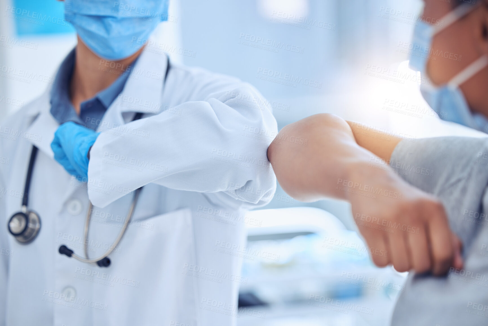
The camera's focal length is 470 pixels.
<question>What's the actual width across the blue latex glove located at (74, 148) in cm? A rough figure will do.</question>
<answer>approximately 8 centimeters</answer>
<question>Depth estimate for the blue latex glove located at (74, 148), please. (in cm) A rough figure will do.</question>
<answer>approximately 64 centimeters</answer>
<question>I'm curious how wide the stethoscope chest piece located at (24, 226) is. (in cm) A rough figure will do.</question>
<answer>approximately 5 centimeters</answer>
